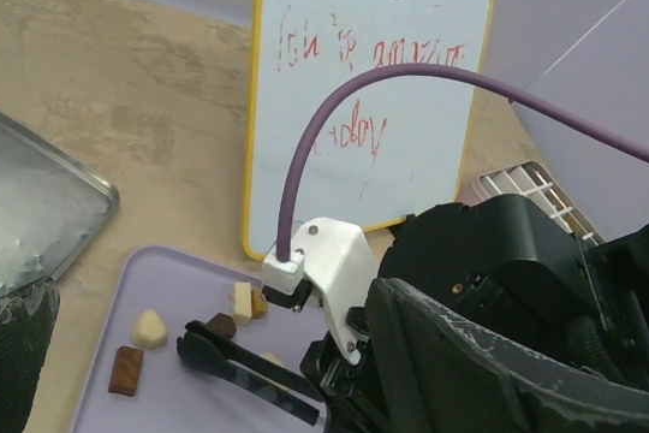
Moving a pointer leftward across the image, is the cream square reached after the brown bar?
No.

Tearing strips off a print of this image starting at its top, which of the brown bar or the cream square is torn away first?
The cream square.

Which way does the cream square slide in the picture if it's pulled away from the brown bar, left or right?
Right.

